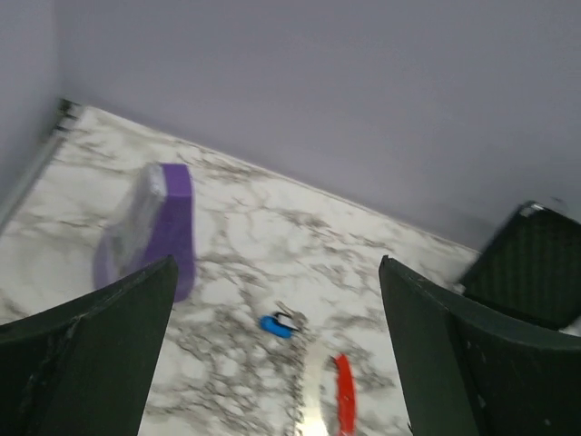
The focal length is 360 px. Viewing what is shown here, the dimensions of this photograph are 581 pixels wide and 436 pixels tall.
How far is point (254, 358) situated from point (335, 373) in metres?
0.12

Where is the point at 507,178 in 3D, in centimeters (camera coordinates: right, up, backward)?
(39.4, 8.0, -64.7)

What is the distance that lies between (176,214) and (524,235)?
1.850ft

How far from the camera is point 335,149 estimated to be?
617 mm

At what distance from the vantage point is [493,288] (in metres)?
0.65

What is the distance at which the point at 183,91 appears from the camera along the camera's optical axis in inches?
21.27

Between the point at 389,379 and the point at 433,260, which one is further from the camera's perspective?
the point at 433,260

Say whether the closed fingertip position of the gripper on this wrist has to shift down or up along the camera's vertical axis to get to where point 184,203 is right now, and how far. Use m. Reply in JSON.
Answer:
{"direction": "up", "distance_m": 0.035}

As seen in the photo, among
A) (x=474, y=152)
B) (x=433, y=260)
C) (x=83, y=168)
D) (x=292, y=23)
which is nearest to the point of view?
(x=292, y=23)

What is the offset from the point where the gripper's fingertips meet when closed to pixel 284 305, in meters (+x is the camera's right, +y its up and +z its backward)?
(-0.006, -0.102, -0.368)

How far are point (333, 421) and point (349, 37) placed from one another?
501 millimetres

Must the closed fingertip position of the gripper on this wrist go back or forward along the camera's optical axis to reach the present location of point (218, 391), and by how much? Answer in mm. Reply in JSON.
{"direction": "forward", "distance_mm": 268}

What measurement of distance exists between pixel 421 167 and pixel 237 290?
39.1 cm

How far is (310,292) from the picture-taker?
0.55 m

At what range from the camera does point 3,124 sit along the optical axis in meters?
0.41

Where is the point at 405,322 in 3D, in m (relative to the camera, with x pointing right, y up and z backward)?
(0.038, -0.034, -0.119)

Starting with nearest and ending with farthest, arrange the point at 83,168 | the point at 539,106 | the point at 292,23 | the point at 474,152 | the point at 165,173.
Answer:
the point at 165,173
the point at 292,23
the point at 83,168
the point at 539,106
the point at 474,152

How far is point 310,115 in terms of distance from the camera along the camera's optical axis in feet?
1.85

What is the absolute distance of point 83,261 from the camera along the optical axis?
1.399 ft

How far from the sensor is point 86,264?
42.7 centimetres

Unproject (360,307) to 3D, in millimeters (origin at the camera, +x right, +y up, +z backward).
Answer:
(110, -138, -577)

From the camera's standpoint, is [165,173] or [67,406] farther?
[165,173]

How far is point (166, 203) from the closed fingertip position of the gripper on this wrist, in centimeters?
18.4

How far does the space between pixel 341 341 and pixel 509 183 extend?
434mm

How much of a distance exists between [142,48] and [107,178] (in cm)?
18.8

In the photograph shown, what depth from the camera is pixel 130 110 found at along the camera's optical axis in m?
0.57
